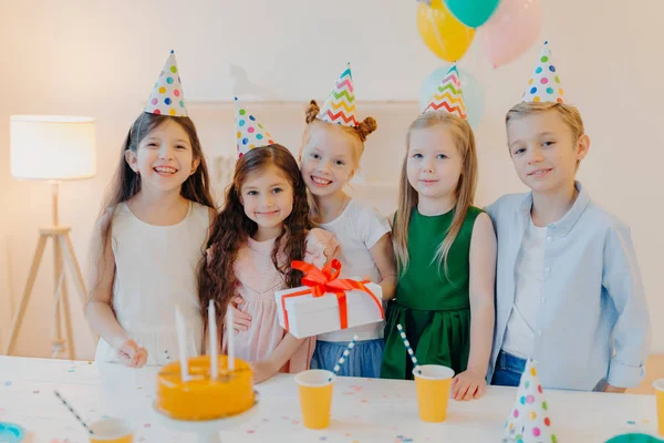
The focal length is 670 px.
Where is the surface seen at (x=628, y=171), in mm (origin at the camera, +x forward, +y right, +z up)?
(3434, 1519, 258)

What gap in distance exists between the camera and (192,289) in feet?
5.95

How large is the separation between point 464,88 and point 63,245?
6.99 ft

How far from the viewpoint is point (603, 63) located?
3.40 meters

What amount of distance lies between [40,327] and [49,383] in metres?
2.61

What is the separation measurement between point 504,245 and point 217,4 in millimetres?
2437

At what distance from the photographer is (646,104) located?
339 cm

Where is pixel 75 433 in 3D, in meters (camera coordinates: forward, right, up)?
(1.28, -0.49, -0.40)

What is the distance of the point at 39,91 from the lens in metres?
3.70

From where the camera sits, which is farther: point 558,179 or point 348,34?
point 348,34

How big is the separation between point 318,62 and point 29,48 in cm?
160

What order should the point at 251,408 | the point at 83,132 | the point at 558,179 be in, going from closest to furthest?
the point at 251,408 → the point at 558,179 → the point at 83,132

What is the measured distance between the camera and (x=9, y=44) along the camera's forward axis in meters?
3.68

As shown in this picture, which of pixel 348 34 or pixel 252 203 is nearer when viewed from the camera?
pixel 252 203

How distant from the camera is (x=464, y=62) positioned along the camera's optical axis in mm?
3455

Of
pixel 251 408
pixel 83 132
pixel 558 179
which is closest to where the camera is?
pixel 251 408

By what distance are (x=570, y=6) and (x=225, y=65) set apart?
181cm

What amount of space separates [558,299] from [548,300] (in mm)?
25

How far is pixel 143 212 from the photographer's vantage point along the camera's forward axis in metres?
1.85

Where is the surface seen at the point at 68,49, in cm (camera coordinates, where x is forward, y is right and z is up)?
(366, -144, 94)

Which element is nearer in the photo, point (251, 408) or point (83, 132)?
point (251, 408)

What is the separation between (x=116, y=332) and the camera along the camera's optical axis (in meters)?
1.73

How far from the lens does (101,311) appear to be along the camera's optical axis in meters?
1.79
